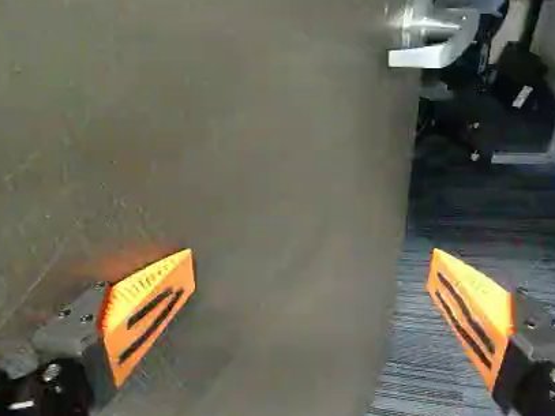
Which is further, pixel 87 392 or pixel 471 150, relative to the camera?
pixel 471 150

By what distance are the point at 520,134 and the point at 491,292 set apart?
226.1cm

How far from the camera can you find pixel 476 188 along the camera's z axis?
60.93 inches

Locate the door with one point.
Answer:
(221, 90)

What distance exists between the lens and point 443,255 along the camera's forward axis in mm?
164

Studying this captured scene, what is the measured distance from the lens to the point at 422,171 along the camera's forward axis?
5.620 feet

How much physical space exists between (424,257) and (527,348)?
130.6cm

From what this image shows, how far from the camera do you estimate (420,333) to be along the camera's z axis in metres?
1.078

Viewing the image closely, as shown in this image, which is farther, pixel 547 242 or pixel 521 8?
pixel 521 8

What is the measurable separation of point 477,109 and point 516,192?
86.2 cm

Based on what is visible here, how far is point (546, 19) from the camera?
2.018 meters

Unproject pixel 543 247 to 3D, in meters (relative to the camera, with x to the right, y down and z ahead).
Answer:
(1.066, 0.160, 1.232)

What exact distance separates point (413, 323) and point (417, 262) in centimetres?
27.1

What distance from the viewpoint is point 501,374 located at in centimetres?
11.5

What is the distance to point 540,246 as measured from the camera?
1.239m

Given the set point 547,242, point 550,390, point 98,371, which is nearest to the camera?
point 550,390

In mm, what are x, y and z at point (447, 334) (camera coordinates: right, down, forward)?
(561, 417, 1056)

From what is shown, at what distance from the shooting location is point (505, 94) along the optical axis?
2.201 m
